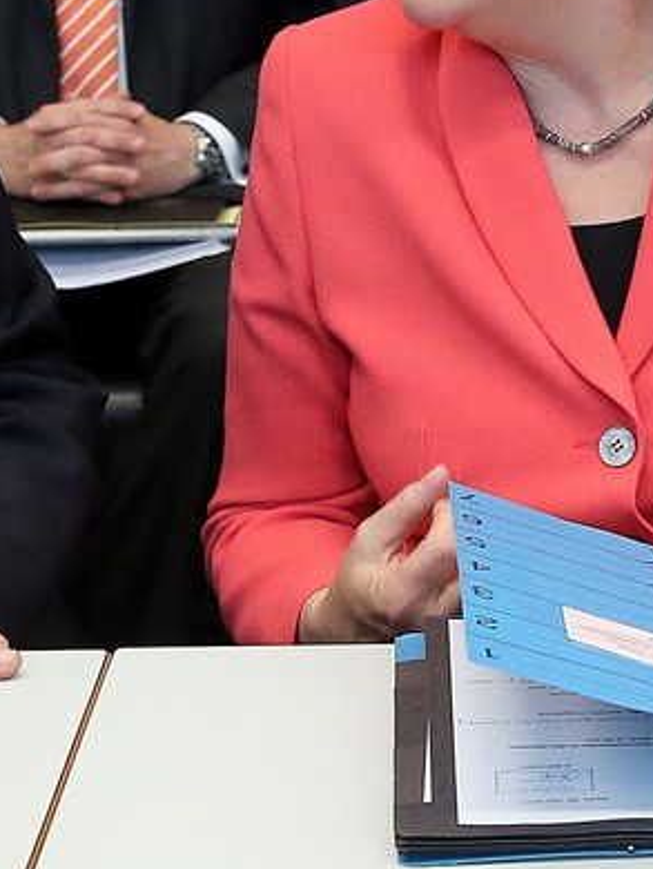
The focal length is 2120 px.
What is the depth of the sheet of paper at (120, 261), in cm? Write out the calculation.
Endpoints: (37, 258), (230, 248)
Actual size ≈ 24.6 cm
Apparent size = √((230 − 37)² + (258 − 248)²) = 193 px
Depth = focal length × actual size / apparent size = 2120 × 24.6 / 193 = 270.2 cm
